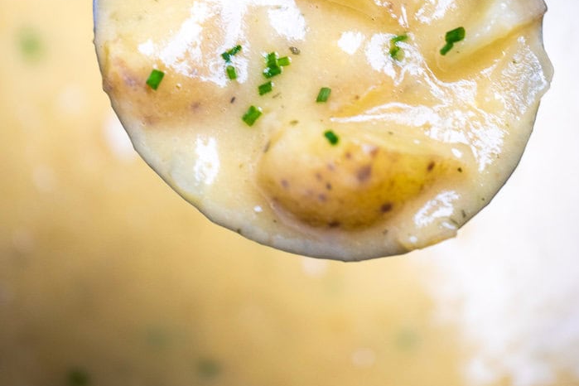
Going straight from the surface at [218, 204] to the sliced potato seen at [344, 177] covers 1.1 inches.
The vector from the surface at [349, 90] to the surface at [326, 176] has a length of 0.8 inches.
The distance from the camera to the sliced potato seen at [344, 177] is 11.5 inches.
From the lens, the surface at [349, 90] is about 12.1 inches away.
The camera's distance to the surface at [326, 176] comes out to 11.6 inches.
